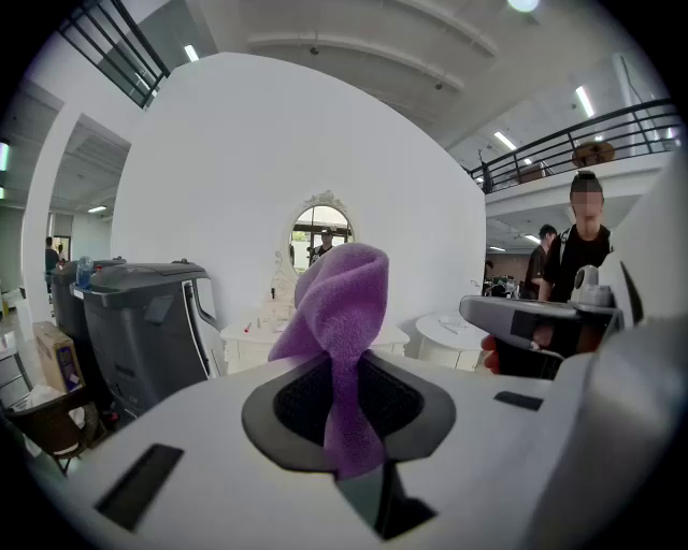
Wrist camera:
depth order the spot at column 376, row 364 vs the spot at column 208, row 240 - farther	the spot at column 208, row 240
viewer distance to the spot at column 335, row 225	44.1 inches
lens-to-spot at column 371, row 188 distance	43.2 inches
